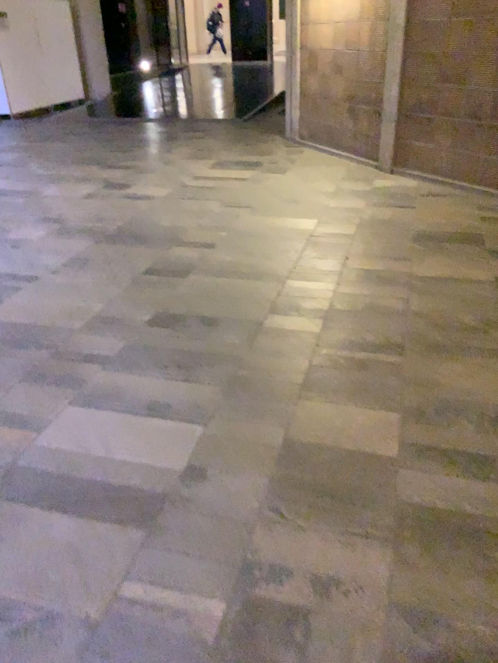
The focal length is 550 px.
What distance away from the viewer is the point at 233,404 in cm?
221

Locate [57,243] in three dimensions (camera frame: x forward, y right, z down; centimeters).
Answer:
(397, -137, -58)

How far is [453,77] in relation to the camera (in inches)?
179

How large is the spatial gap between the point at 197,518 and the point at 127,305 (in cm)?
158

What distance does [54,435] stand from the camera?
2.07 metres

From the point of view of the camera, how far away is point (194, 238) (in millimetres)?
3938

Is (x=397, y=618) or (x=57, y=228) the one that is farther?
(x=57, y=228)

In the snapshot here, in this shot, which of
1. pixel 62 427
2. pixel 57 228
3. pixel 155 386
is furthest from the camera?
pixel 57 228

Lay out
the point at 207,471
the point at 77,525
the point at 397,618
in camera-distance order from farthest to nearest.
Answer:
the point at 207,471, the point at 77,525, the point at 397,618

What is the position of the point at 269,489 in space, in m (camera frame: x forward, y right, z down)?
(1.79, 0.07, 0.54)

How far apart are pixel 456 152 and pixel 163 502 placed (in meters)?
4.12

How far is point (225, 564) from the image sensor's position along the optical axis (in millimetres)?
1543

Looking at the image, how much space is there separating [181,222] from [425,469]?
9.63 feet

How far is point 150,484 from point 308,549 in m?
0.57

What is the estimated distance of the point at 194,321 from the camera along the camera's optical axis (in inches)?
112

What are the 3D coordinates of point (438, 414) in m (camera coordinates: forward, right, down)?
(2.10, 0.73, 0.34)

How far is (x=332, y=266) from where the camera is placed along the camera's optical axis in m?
3.41

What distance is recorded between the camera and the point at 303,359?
248 centimetres

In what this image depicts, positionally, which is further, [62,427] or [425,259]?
[425,259]

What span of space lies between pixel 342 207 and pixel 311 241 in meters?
0.84

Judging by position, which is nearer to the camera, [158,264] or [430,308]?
[430,308]

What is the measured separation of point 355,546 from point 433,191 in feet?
12.9

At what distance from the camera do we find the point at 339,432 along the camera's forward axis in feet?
6.66
